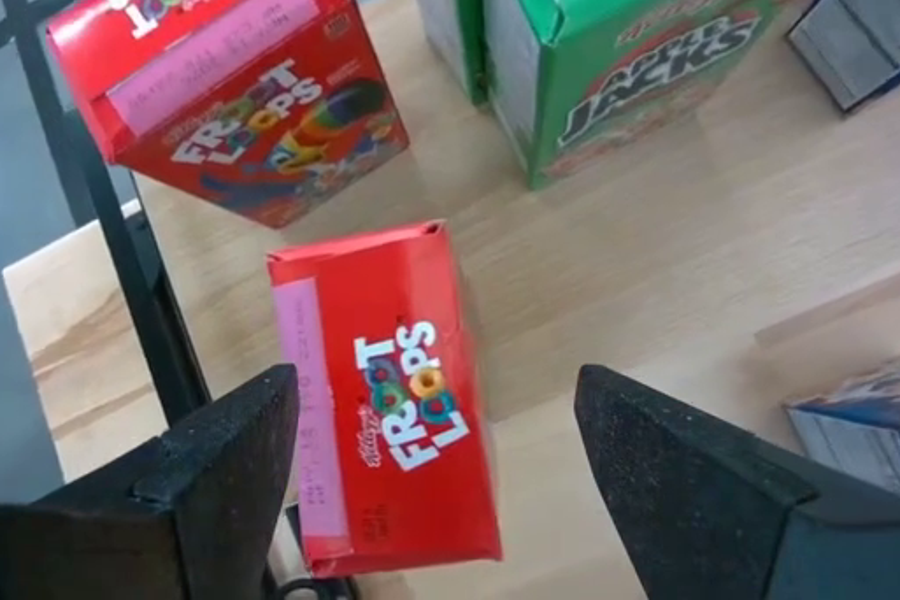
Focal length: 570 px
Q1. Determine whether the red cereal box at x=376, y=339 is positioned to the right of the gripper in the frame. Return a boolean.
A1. False

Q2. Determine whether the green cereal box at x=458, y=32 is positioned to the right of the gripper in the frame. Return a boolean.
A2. True

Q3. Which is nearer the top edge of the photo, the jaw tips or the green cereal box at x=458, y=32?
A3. The green cereal box at x=458, y=32

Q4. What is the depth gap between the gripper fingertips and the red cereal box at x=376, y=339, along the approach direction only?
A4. 17 millimetres

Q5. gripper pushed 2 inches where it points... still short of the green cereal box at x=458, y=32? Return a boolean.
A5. True

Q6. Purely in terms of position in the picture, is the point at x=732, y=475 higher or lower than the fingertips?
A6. Lower

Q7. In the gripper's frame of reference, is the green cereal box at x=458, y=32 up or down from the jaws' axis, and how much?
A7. Up: 71 millimetres

